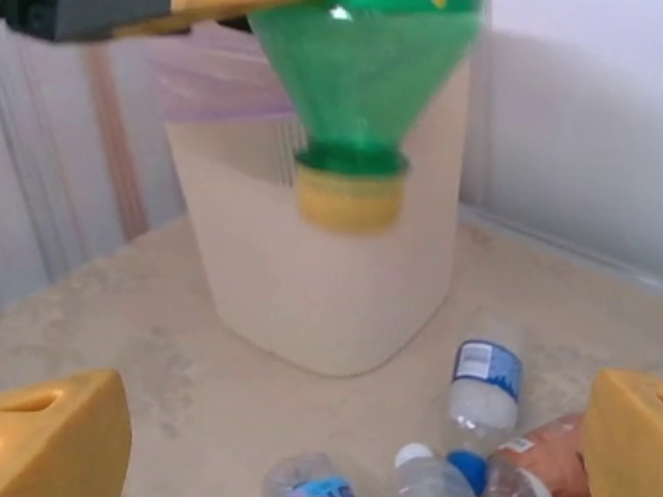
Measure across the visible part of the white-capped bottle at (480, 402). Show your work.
Real size ≈ 5.1 cm
Opposite edges: (450, 399), (518, 406)
Size in pixels = √((518 - 450)² + (406 - 399)²) = 68 px
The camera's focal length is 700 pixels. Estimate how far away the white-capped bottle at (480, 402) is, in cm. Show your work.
Depth = focal length × real size / size in pixels = 700 × 5.1 / 68 = 52.5 cm
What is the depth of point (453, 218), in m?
0.650
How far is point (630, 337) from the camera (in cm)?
63.5
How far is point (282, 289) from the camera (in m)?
0.581
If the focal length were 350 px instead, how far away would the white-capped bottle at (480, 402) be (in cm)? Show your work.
Depth = focal length × real size / size in pixels = 350 × 5.1 / 68 = 26.2 cm
